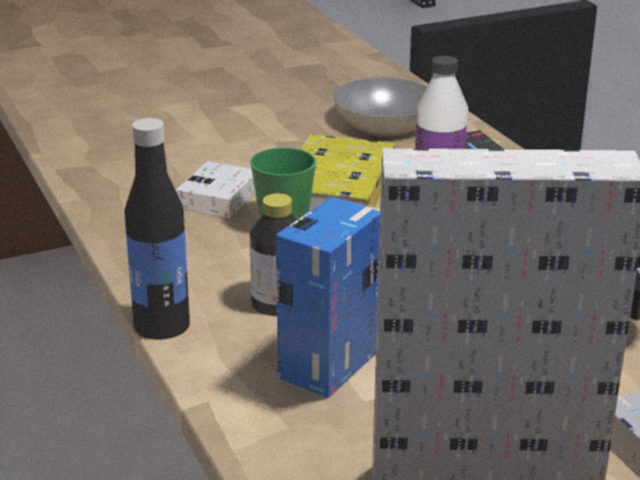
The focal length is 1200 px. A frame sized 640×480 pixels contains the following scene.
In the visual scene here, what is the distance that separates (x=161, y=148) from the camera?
1179 mm

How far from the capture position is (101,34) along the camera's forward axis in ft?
6.905

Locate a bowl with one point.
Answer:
(380, 104)

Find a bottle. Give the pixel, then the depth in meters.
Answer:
(155,240), 1.202 meters

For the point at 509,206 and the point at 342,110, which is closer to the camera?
the point at 509,206

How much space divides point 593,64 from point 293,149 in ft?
8.209

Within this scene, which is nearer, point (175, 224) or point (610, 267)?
point (610, 267)

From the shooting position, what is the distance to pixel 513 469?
3.321 feet

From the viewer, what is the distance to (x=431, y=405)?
982 mm

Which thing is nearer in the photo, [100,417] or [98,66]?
[98,66]

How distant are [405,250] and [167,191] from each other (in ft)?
1.181

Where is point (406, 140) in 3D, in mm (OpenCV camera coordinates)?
(123, -141, 1710)

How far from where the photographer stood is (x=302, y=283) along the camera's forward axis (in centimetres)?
112.6

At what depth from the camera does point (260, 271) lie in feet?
4.196

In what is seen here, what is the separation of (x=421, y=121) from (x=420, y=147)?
3.4 cm

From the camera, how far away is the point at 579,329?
94.5 centimetres

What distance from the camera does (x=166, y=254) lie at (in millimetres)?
1213

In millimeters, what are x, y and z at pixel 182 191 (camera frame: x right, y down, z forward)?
(-172, -61, 1506)

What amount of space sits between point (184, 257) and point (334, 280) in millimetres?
197
